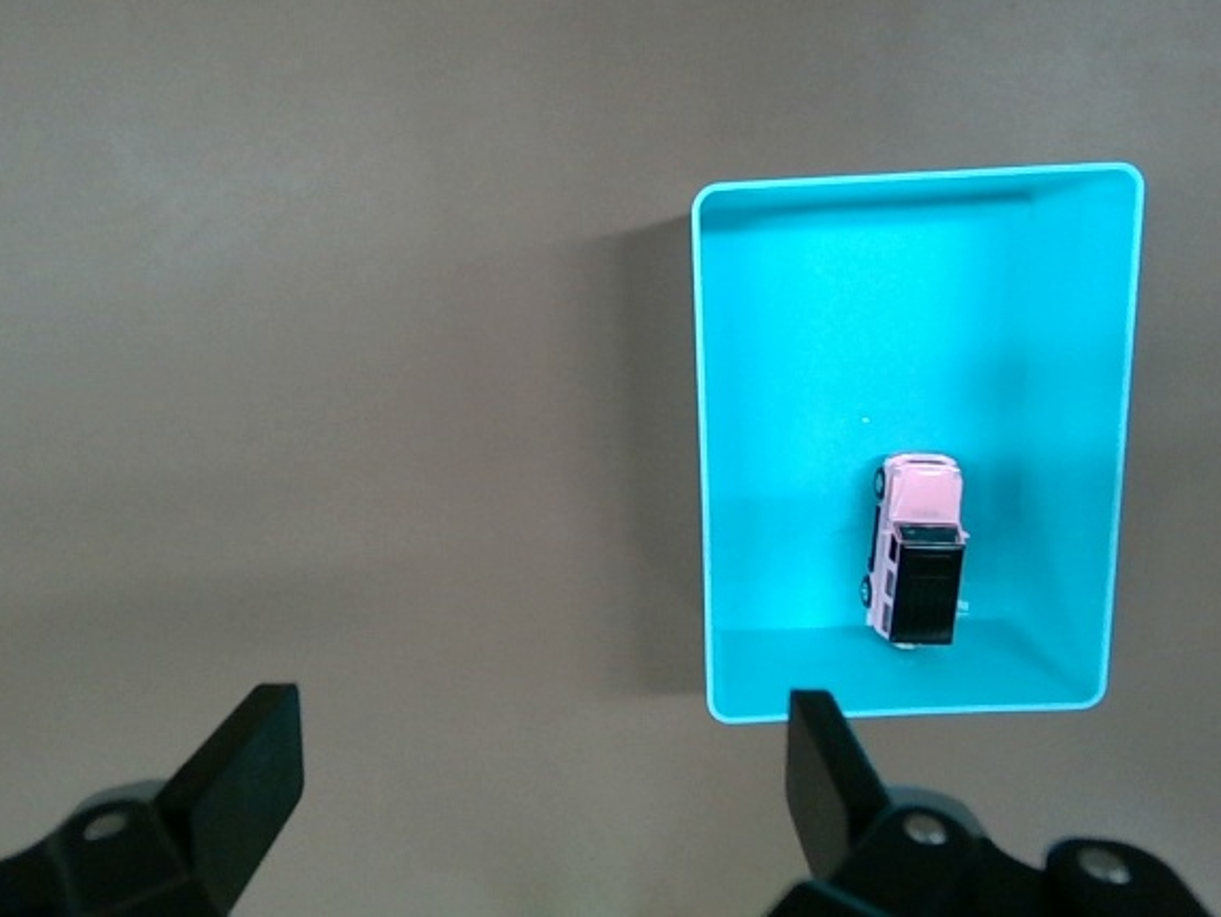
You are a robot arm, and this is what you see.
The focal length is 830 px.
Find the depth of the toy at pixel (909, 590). Roughly 54.5 cm from the viewpoint.
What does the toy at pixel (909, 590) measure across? 5.7 cm, roughly.
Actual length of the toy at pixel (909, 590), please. 13.0 cm.
